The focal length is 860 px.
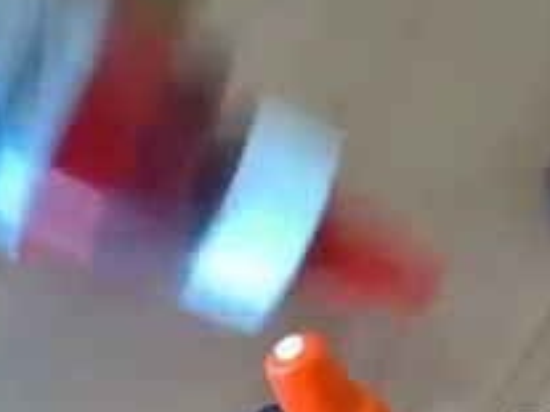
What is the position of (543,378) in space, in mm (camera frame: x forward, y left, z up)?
(164, -53, -34)

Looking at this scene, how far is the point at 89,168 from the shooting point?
11.2 centimetres

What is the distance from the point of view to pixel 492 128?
16.2 cm

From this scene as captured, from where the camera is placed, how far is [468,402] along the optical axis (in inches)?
6.31

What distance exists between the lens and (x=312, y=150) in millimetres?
129

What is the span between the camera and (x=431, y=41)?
0.16 metres

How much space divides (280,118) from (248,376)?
0.04m

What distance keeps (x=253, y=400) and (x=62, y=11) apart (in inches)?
2.81

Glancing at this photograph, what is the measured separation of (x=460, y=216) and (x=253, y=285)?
0.05 m

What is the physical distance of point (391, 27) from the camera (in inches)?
6.21

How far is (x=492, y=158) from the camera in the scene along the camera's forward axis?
0.16m

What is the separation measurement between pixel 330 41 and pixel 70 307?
0.209ft

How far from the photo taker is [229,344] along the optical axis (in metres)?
0.15

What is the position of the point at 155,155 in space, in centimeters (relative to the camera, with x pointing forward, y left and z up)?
(11.5, 1.5, 0.6)

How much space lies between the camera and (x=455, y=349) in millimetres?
160

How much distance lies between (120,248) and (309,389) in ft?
0.14

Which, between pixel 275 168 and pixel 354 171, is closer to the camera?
pixel 275 168

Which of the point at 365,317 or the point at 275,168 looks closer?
the point at 275,168

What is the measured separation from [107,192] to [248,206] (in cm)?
1.9

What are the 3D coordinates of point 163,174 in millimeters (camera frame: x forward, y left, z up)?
(115, 14, 4)
